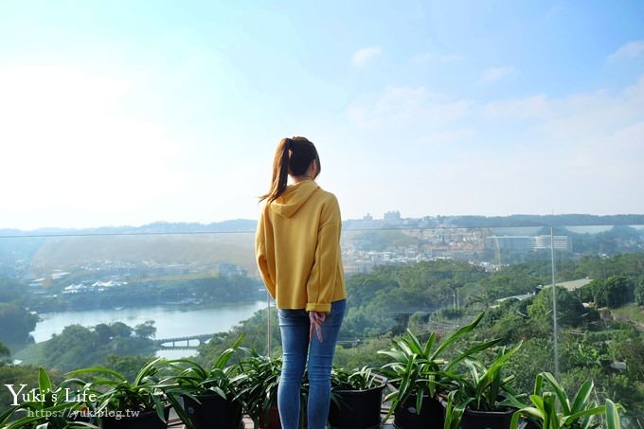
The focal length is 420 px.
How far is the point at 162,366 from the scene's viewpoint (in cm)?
217

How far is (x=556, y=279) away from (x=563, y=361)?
19.1 inches

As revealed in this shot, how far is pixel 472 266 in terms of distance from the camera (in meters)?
2.77

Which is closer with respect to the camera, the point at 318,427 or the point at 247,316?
the point at 318,427

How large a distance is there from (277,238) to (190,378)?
0.84 m

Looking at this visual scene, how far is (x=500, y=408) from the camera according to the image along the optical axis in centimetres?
177

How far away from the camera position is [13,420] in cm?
168

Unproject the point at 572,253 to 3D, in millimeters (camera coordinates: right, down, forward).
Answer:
(1537, 238, 2592)

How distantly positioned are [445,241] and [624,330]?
118 cm

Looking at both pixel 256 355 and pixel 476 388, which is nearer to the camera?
pixel 476 388

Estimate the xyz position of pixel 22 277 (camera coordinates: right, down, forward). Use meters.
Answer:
(-1.82, 0.38, 2.56)

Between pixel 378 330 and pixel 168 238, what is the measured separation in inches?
58.9

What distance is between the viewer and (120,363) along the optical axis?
2.50 m

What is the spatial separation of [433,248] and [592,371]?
3.82 ft

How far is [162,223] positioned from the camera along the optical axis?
9.59ft

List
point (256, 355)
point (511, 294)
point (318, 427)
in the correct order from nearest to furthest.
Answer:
point (318, 427)
point (256, 355)
point (511, 294)

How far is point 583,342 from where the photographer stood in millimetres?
2545

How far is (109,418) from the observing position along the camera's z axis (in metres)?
1.73

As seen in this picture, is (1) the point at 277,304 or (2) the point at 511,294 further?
(2) the point at 511,294

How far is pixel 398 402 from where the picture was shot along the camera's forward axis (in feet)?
6.29

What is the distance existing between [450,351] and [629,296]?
1.22 metres

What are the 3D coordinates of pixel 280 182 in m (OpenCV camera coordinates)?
(-0.17, -0.13, 1.73)

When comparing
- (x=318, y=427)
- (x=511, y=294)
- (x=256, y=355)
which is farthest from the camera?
(x=511, y=294)
